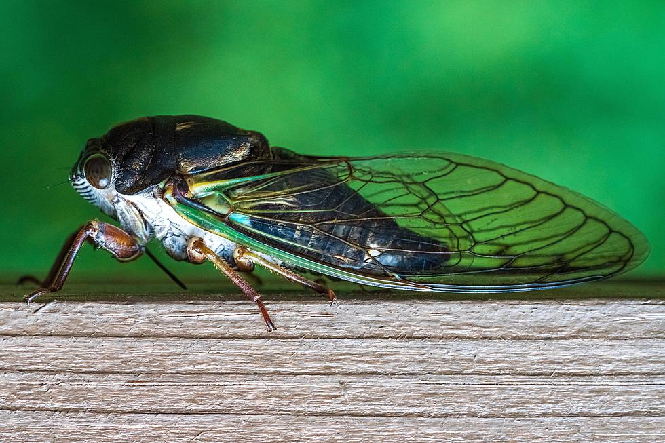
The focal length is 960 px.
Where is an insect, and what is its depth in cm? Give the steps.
Pixel: (340, 215)
Edge pixels: (74, 186), (644, 248)
Apparent size = √((644 - 74)² + (248 - 186)²) = 573 px
Actual size ≈ 4.9 cm
Distance = focal length × actual size / apparent size = 960 × 4.9 / 573 = 8.2 cm
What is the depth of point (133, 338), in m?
0.064
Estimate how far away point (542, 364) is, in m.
0.064
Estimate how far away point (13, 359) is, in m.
0.064
